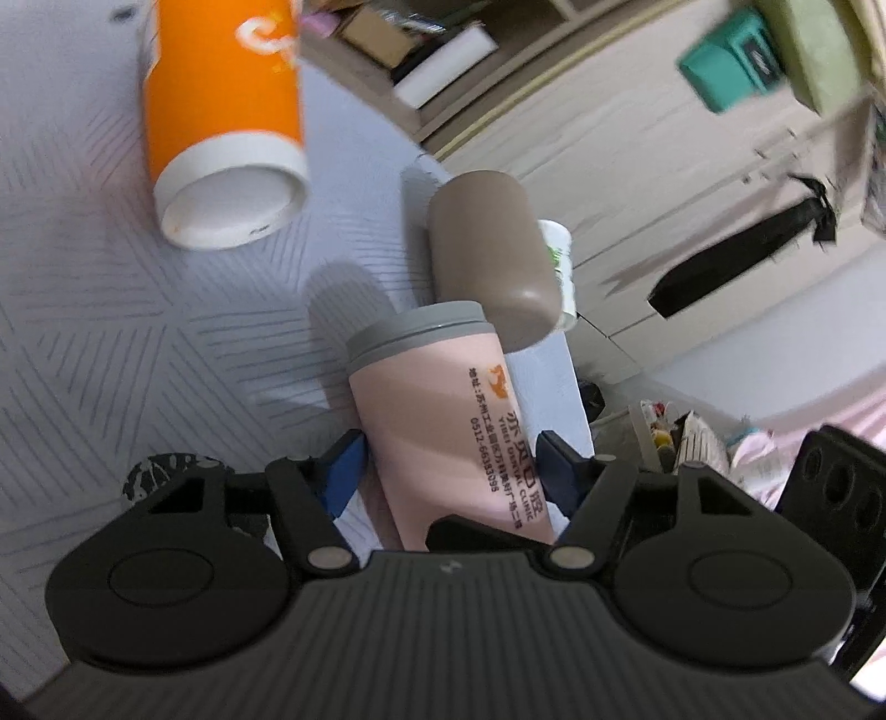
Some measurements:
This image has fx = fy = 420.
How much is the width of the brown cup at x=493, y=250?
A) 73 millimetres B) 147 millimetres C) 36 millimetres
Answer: A)
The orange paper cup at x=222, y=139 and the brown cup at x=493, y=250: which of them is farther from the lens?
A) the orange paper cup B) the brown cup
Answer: B)
